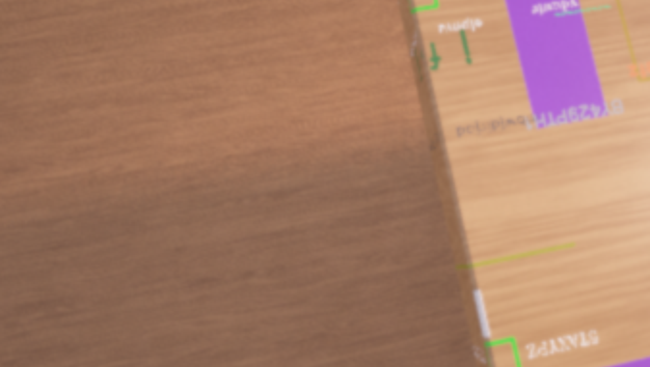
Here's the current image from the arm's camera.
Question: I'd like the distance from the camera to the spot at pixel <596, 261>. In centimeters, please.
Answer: Looks like 21.7cm.

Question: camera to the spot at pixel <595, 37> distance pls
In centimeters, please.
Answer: 24.0cm from the camera.

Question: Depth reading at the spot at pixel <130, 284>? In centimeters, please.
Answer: 99.2cm from the camera.

